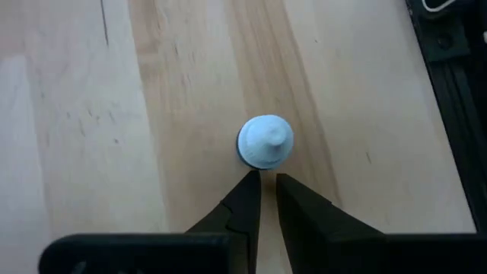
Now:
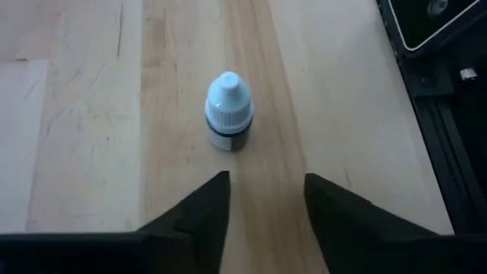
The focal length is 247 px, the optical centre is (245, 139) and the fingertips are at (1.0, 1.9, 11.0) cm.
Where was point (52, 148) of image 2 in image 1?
[57, 157]
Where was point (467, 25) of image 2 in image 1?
out of view
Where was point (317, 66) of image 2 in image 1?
[329, 33]
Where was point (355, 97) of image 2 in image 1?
[370, 66]
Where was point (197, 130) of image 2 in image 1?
[212, 122]
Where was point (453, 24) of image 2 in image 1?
out of view
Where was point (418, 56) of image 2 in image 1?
[438, 17]
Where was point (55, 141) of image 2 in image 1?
[58, 149]
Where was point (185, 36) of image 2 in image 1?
[180, 11]
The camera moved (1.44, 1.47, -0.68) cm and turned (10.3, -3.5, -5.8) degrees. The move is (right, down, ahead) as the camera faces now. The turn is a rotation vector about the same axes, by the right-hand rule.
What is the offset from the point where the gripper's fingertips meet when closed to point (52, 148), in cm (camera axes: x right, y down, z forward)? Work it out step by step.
Match in image 1: (57, 157)
Lens distortion: small
Without the rotation = (57, 157) rotated by (-10.3, 3.5, 5.8) degrees = (73, 183)
Shift in y = 183 − 148 = 35 px
Pixels from centre = 183 − 139 = 44 px
Depth = (focal length × move down − pixels from centre × move ahead) / shift = (247 × 1.47 − 44 × (-0.68)) / 35 = (363.09 − (-29.92)) / 35 = 393.01 / 35 = 11.2 cm
Right of the camera = (x − centre x) × depth / focal length = (52 − 245) × 11.2 / 247 = -8.8 cm
Down from the camera = (y − centre y) × depth / focal length = (148 − 139) × 11.2 / 247 = 0.4 cm
Offset = (right, down, depth) − fingertips = (-8.8, 0.4, 11.2) − (1.0, 1.9, 11.0) = (-9.8, -1.5, 0.2) cm
Is that point where the fingertips would close? no
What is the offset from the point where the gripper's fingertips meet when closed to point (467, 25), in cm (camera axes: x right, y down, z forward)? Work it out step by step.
Match in image 1: out of view, so can't triangulate
Estimated depth ≈ 10.2 cm
Right of the camera = (x − centre x) × depth / focal length = (467 − 245) × 10.2 / 247 = 9.2 cm
Down from the camera = (y − centre y) × depth / focal length = (25 − 139) × 10.2 / 247 = -4.7 cm
Offset = (right, down, depth) − fingertips = (9.2, -4.7, 10.2) − (1.0, 1.9, 11.0) = (8.2, -6.6, -0.8) cm
Is that point where the fingertips would close? no
